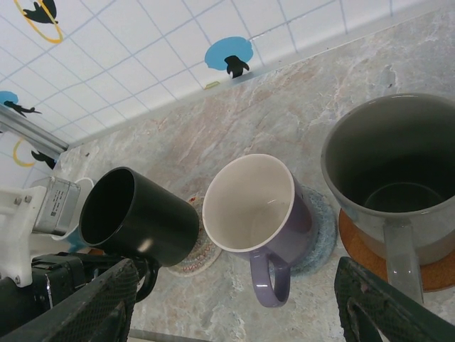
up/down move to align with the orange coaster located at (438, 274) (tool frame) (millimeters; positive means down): +88
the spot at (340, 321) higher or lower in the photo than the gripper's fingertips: lower
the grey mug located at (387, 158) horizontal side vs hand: right
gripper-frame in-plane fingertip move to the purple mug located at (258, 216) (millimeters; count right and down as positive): +27, +109
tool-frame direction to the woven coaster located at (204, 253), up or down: down
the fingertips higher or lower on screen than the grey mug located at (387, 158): lower
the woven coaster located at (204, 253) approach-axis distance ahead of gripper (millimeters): 184
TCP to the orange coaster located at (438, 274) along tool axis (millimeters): 84
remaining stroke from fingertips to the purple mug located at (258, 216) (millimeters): 187
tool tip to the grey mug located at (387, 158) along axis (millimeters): 127
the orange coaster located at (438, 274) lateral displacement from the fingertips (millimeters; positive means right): +154
